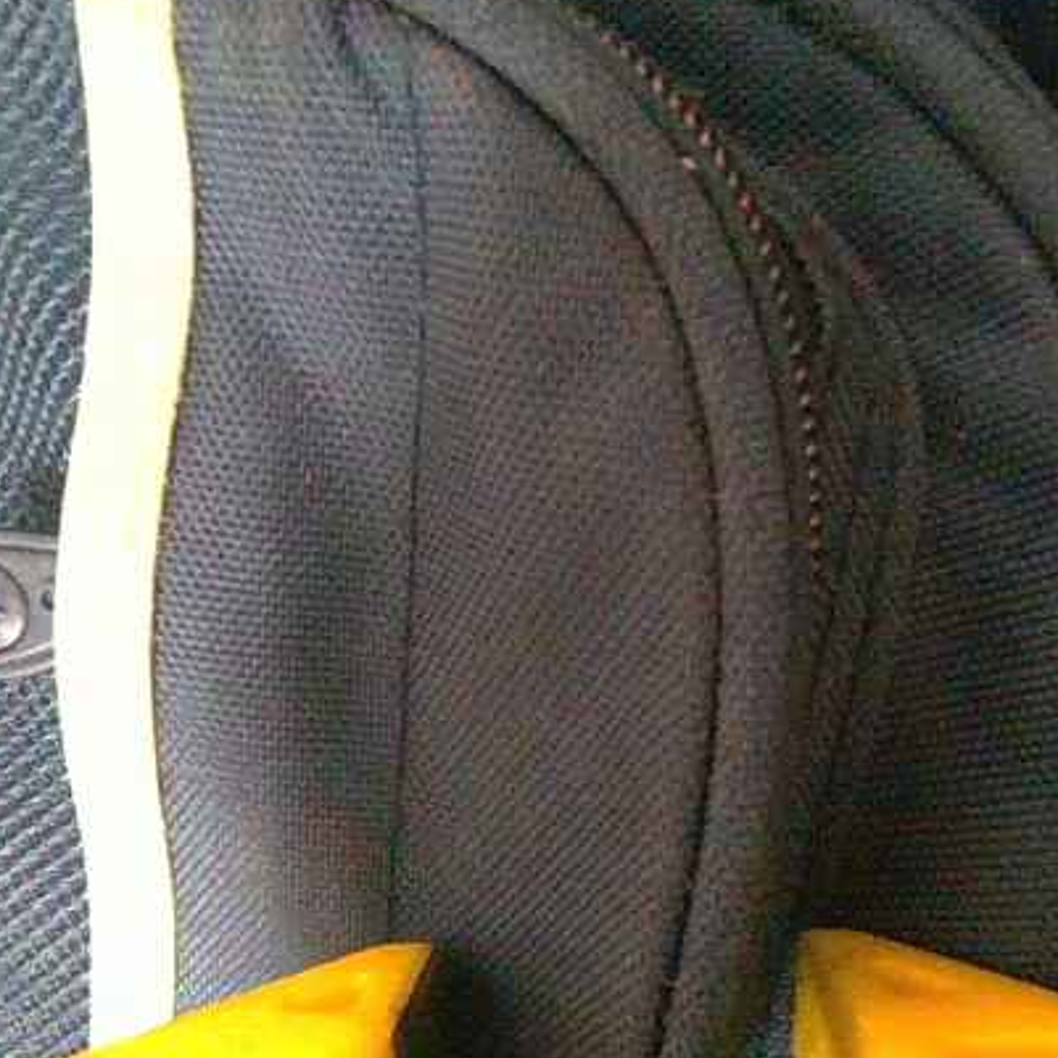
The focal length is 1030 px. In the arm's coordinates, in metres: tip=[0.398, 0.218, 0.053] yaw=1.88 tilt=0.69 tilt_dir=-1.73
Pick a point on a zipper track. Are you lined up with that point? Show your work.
Zipper track: pixel (771, 251)
Where the gripper would land, going straight down: (619, 985)
Gap right in the image ≈ 0.012 m
Gap up in the image ≈ 0.063 m
Image right, in the arm's axes = (cos(yaw), sin(yaw)) = (cos(1.88), sin(1.88)) = (-0.304, 0.953)
Image up, in the arm's axes = (-sin(yaw), cos(yaw)) = (-0.953, -0.304)
Move = gap right * image right + gap up * image up = 0.012 * (-0.304, 0.953) + 0.063 * (-0.953, -0.304) = (-0.064, -0.008) m
Goal = tip + move = (0.398, 0.218) + (-0.064, -0.008) = (0.334, 0.210) m
Distance to move = sqrt((-0.064)^2 + (-0.008)^2) = 0.064 m
Lined up (within 0.02 m)? 0.064 >= 0.02, so no
